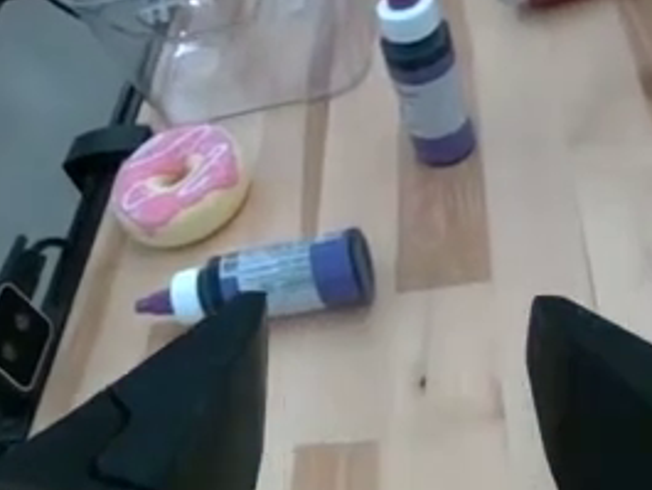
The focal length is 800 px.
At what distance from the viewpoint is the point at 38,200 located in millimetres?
2088

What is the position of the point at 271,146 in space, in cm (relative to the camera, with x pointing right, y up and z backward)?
(-3.3, 6.1, -48.7)

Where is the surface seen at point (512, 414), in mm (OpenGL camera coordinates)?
(76, -69, -329)

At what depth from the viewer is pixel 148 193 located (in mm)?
446

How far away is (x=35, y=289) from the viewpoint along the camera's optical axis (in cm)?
46.5

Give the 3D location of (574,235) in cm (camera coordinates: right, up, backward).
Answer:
(11.7, 0.5, -37.5)

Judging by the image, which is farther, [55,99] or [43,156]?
[55,99]

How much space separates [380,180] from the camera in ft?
1.442

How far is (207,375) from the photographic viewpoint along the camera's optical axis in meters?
0.080

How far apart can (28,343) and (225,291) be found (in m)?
0.110

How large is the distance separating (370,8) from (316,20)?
0.356ft

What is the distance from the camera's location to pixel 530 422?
325 millimetres

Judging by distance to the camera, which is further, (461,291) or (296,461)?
(461,291)

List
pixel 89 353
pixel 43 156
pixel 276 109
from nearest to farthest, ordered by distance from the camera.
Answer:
pixel 89 353 < pixel 276 109 < pixel 43 156

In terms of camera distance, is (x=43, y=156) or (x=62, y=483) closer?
(x=62, y=483)

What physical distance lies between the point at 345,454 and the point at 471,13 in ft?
1.008

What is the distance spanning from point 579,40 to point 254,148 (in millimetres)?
205

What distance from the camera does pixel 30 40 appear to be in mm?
2709

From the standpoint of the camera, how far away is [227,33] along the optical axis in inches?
18.08

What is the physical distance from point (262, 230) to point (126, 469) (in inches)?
14.99

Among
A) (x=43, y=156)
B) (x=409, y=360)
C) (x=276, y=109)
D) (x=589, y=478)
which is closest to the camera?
(x=589, y=478)

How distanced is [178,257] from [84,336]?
6.5 cm

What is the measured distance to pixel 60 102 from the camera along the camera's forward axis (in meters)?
2.378
